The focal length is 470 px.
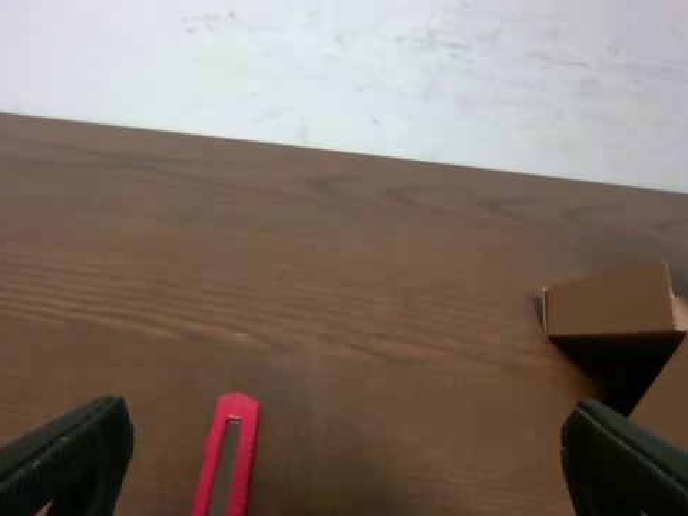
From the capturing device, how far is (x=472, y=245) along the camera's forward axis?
444 mm

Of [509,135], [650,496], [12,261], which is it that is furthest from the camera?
[509,135]

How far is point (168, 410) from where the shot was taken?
26.7 cm

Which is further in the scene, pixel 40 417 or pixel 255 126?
pixel 255 126

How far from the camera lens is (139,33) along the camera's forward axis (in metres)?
0.52

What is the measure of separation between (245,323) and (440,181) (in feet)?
1.05

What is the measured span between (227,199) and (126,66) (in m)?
0.23

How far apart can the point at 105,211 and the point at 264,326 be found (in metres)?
0.21

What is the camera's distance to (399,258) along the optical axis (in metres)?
0.42

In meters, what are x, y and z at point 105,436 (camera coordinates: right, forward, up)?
(-0.047, 0.091, -0.035)

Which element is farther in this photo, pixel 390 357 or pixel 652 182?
pixel 652 182

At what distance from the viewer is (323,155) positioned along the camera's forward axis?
580 millimetres

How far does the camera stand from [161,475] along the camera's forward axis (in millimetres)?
236

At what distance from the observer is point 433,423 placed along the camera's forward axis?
27.9 centimetres

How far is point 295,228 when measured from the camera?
1.440 ft

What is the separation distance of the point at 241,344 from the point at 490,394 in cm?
16.7

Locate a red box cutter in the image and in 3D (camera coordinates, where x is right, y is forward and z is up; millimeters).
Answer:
[225,459], at (-62, 243, -106)

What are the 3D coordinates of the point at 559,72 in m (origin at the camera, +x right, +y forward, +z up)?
(0.240, 0.514, 0.206)
